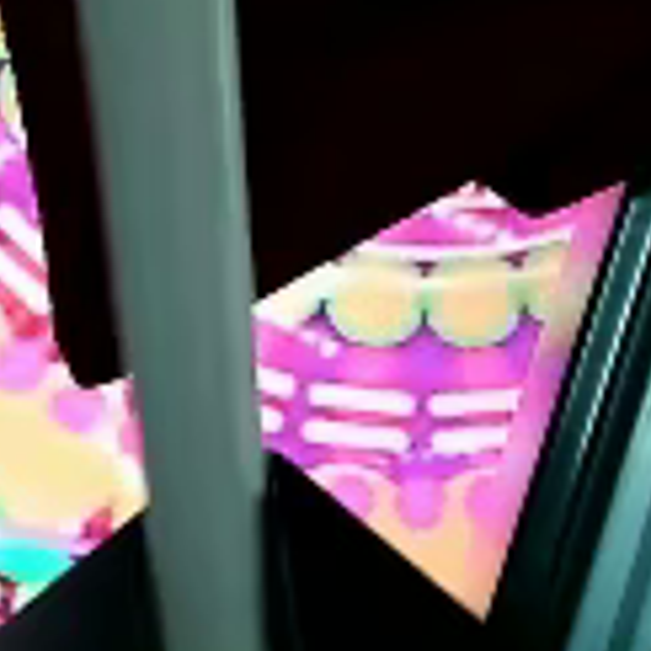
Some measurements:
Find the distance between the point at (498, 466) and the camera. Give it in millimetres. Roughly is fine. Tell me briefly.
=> 466 millimeters from the camera.
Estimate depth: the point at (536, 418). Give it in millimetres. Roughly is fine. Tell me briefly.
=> Approximately 470 millimeters.
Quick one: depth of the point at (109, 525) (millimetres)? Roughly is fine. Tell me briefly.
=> It's 436 millimeters away.
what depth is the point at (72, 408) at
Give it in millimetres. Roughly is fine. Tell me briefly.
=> 436 millimeters or so.
